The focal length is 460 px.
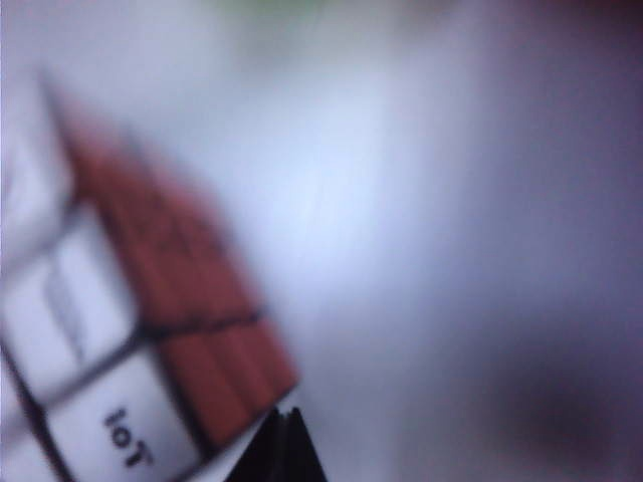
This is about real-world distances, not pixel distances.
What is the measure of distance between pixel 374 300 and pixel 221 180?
5.3 centimetres

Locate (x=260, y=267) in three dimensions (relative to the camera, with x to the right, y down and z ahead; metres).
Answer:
(-0.018, 0.008, 0.123)

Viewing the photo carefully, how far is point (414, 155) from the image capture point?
11.9 centimetres

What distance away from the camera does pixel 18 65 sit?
0.450 feet

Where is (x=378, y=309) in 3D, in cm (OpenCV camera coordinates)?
(1.3, 1.8, 11.8)

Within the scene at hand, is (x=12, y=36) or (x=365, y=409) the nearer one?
(x=365, y=409)

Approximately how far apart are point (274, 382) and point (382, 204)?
2.06 inches

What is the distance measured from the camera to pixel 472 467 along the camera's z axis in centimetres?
11.2

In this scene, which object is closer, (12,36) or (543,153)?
(543,153)

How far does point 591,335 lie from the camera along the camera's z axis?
0.111 m

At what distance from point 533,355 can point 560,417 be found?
1.5 centimetres

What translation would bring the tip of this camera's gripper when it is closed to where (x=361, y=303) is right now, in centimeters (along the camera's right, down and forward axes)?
(1.8, -2.0, 2.3)

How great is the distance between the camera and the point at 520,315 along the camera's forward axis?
113mm

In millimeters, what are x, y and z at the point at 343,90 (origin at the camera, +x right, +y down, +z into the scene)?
(4, -40, 123)

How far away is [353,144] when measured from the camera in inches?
4.78

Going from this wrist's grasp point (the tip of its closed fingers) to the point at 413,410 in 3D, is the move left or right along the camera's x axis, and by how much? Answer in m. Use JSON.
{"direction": "right", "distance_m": 0.031}

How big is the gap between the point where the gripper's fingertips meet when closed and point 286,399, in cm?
2.3

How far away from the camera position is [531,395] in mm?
112

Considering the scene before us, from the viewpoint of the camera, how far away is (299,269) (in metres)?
0.121

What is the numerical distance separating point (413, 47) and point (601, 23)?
0.152ft

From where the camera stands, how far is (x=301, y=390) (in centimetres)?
11.9

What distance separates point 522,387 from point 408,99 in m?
0.078

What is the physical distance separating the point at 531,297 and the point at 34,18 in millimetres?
162
